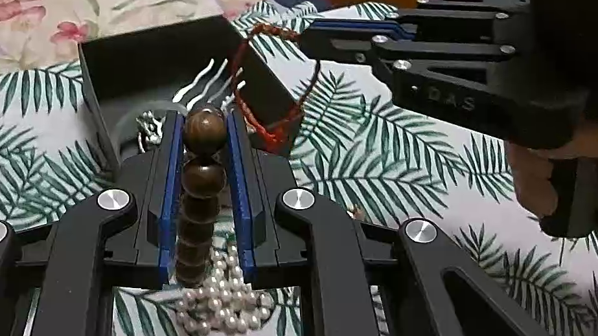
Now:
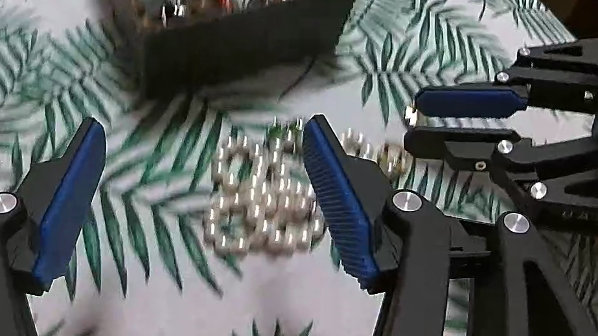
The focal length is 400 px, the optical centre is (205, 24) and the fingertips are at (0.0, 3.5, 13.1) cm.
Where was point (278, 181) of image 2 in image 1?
[233, 278]
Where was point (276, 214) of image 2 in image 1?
[231, 303]
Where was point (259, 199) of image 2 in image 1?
[218, 292]
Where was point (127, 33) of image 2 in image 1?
[109, 156]
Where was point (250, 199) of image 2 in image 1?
[211, 291]
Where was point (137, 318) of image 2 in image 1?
out of view
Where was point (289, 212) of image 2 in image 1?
[242, 301]
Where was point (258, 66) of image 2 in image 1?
[220, 187]
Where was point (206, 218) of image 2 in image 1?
[177, 306]
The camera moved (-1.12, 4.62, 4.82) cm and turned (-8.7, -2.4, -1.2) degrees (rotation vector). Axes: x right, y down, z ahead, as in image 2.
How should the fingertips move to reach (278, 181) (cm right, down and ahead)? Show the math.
Same point in image 1: (233, 278)
Lens distortion: large, but it mostly cancels out here
With the camera's turn undone = (233, 278) rotated by (8.7, 2.4, 1.2) degrees = (243, 201)
Parallax in x = 243 - 278 = -35 px
Pixels from centre = 243 - 205 = 38 px
Depth = (focal length * move right - pixels from centre * move ahead) / parallax = (400 * (-1.12) - 38 * 4.82) / (-35) = (-448 - 183.16) / (-35) = -631.16 / (-35) = 18.0 cm
Right of the camera ~ 3.5 cm
Down from the camera ~ 7.6 cm
Offset = (right, down, depth) - fingertips = (3.5, 7.6, 18.0) - (0.0, 3.5, 13.1) = (3.5, 4.1, 4.9) cm
Between the fingers? no
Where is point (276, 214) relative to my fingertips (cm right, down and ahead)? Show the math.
Same point in image 1: (231, 303)
Lens distortion: large, but it mostly cancels out here
With the camera's turn undone = (231, 303) rotated by (8.7, 2.4, 1.2) degrees = (240, 222)
Parallax in x = 240 - 276 = -36 px
Pixels from centre = 240 - 205 = 35 px
Depth = (focal length * move right - pixels from centre * move ahead) / parallax = (400 * (-1.12) - 35 * 4.82) / (-36) = (-448 - 168.7) / (-36) = -616.7 / (-36) = 17.1 cm
Right of the camera ~ 3.3 cm
Down from the camera ~ 9.0 cm
Offset = (right, down, depth) - fingertips = (3.3, 9.0, 17.1) - (0.0, 3.5, 13.1) = (3.3, 5.5, 4.0) cm
Between the fingers? no
